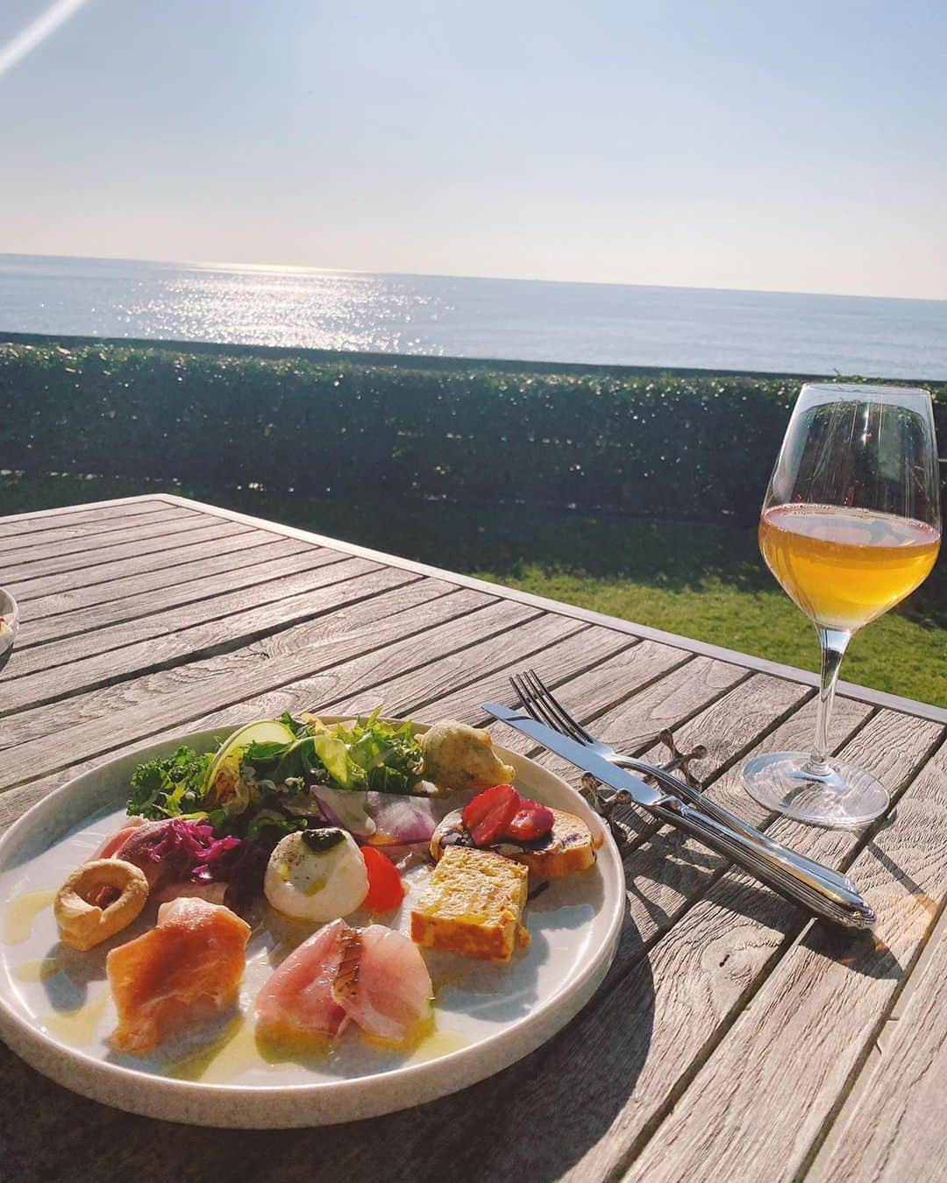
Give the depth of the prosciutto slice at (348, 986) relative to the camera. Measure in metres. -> 0.394 m.
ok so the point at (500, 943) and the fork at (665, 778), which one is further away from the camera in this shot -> The fork at (665, 778).
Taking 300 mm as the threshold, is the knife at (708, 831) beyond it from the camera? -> Yes.
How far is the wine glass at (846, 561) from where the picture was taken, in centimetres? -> 54.6 cm.
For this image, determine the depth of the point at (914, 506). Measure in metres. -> 0.532 m.
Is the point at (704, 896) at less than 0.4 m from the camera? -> No.
